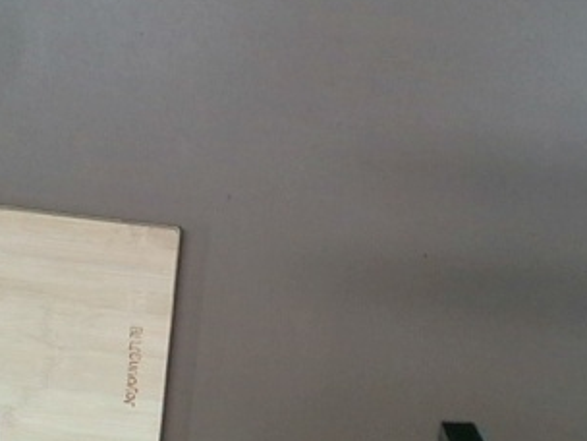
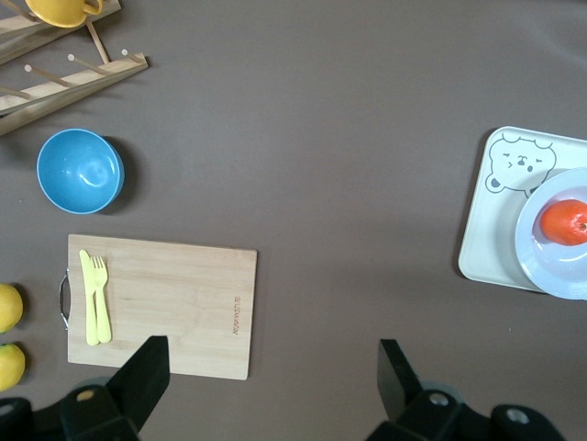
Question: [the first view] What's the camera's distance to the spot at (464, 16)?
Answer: 58cm

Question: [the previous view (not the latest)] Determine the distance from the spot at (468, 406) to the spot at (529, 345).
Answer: 7cm

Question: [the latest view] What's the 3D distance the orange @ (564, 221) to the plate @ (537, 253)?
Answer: 9cm

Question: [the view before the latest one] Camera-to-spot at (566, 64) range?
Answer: 59cm

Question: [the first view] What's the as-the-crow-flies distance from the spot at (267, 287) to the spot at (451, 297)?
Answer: 15cm

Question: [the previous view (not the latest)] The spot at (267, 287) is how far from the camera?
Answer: 62cm

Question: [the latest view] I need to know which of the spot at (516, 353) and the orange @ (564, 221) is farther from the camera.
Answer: the spot at (516, 353)

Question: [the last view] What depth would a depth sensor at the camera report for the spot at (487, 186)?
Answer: 60cm

